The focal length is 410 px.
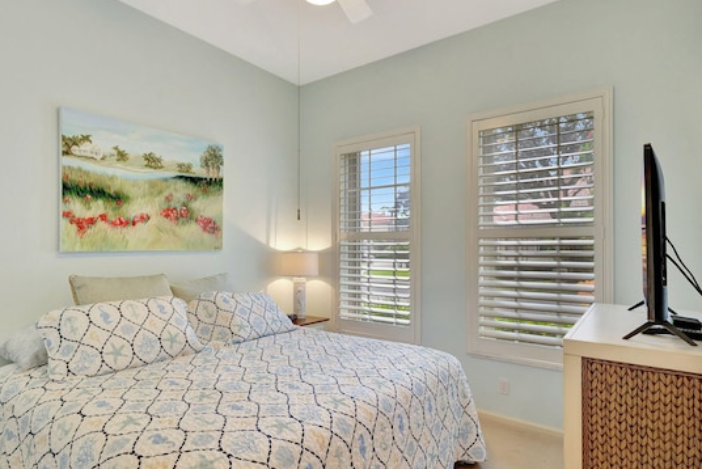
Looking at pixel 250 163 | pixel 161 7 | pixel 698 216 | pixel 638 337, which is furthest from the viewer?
pixel 250 163

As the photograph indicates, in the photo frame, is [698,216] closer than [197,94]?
Yes

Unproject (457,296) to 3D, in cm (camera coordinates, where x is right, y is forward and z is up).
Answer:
(82, 322, -48)

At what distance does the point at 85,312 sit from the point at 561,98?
311cm

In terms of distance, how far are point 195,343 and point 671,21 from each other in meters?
3.33

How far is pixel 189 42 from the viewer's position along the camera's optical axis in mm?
3210

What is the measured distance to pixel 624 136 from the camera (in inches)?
103

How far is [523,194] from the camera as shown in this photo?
294cm

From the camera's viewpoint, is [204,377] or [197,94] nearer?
[204,377]

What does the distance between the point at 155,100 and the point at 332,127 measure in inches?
63.2

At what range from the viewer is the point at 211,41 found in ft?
10.9

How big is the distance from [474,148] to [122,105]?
2534 mm

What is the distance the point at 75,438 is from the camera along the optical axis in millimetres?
1384

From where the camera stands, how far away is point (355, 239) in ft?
12.6

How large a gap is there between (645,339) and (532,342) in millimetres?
1543

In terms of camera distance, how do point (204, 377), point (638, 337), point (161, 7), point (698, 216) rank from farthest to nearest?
point (161, 7)
point (698, 216)
point (204, 377)
point (638, 337)

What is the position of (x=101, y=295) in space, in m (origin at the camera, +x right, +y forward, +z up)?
(-1.46, 2.38, -0.36)

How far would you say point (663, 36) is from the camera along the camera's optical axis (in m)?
2.49

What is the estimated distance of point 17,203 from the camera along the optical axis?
7.52 feet

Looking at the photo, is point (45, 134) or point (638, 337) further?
point (45, 134)

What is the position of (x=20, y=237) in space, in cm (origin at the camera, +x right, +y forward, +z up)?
(-188, 230, -2)

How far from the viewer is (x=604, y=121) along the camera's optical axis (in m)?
2.64

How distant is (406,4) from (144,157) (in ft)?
6.90
